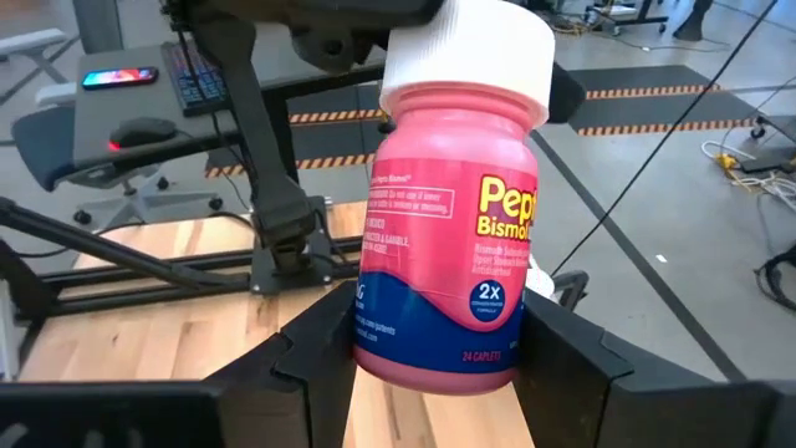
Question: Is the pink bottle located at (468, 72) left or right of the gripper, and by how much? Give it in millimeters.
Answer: right: 4

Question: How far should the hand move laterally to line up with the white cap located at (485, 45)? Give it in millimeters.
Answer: right: 8

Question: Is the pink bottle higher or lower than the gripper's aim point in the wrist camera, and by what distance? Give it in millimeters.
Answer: up: 56

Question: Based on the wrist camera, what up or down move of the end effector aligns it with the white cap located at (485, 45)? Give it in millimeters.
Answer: up: 61

